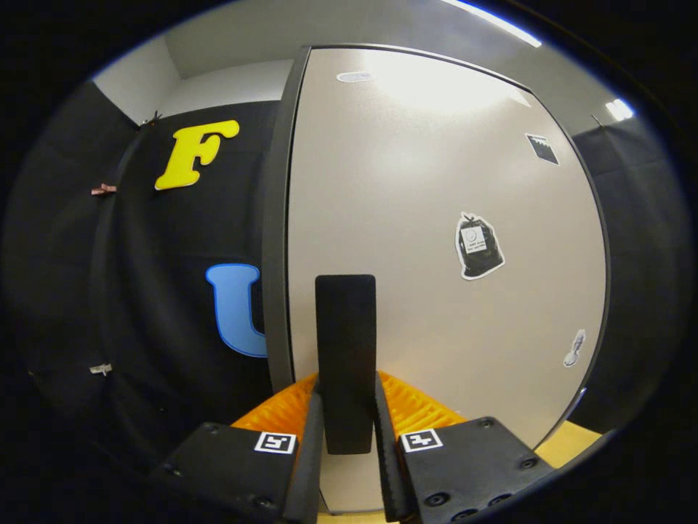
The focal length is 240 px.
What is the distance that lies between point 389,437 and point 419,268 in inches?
5.15

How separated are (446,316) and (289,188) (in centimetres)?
16.6

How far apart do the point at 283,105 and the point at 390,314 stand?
229 millimetres

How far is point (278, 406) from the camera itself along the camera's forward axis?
0.314ft

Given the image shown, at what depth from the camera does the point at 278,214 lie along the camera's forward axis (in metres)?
0.155

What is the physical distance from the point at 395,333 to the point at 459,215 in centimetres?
12.2

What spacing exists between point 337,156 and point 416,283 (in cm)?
13.0

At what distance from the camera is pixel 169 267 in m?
0.525

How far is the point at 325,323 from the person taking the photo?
11.2cm

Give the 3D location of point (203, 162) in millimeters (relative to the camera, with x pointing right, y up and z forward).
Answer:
(-456, 361, 571)

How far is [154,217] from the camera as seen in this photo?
52.3 cm

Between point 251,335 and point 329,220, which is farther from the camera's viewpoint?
point 251,335

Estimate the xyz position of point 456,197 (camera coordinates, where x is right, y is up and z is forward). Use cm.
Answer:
(9.3, 6.4, 18.0)

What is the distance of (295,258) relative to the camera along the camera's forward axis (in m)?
0.160

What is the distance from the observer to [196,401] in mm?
494

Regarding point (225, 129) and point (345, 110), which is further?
point (225, 129)

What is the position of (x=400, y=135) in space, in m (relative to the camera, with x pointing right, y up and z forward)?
(0.047, 0.131, 0.181)

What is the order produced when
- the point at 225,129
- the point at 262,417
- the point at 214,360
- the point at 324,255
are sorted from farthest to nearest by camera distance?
the point at 225,129, the point at 214,360, the point at 324,255, the point at 262,417

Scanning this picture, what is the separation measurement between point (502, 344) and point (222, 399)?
738 millimetres

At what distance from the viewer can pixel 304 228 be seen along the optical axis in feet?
0.534

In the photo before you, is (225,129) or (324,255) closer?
(324,255)

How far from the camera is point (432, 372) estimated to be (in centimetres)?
16.4

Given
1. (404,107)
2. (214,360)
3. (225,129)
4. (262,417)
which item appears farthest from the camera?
(225,129)
